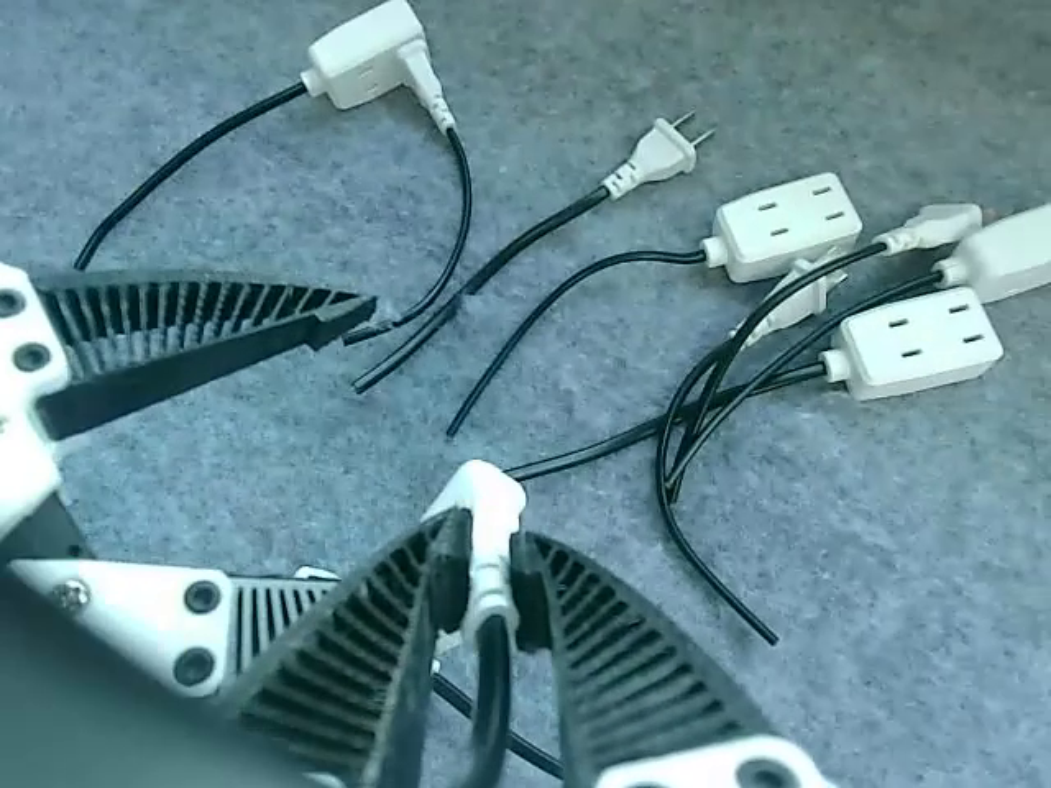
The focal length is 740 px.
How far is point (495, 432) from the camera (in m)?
0.279
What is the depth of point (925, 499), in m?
0.260
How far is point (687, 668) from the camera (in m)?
0.091
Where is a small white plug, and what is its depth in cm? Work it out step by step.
Pixel: (662, 155)
Endpoints: (638, 142), (676, 175)
Size in the image = √((676 - 638)² + (175 - 142)²) = 50 px
Real size ≈ 2.0 cm
Distance = focal length × real size / size in the image = 740 × 2.0 / 50 = 29.6 cm
